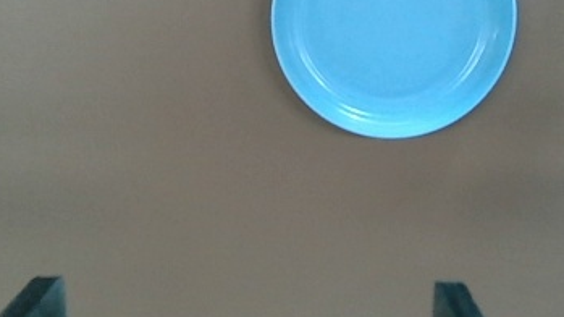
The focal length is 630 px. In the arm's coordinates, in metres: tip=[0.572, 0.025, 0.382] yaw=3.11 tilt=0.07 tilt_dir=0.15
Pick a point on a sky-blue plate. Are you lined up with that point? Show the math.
Sky-blue plate: at (395, 16)
Where the gripper would land: (310, 81)
Gap right in the picture ≈ 0.071 m
Gap up in the picture ≈ 0.054 m
Picture right, in the arm's axes = (cos(yaw), sin(yaw)) = (cos(3.11), sin(3.11)) = (-1.000, 0.032)
Picture up, in the arm's axes = (-sin(yaw), cos(yaw)) = (-0.032, -1.000)
Move = gap right × picture right + gap up × picture up = 0.071 × (-1.000, 0.032) + 0.054 × (-0.032, -1.000) = (-0.073, -0.052) m
Goal = tip + move = (0.572, 0.025) + (-0.073, -0.052) = (0.499, -0.027) m
Distance to move = √((-0.073)² + (-0.052)²) = 0.090 m
Lined up (within 0.02 m)? 0.090 ≥ 0.02, so no
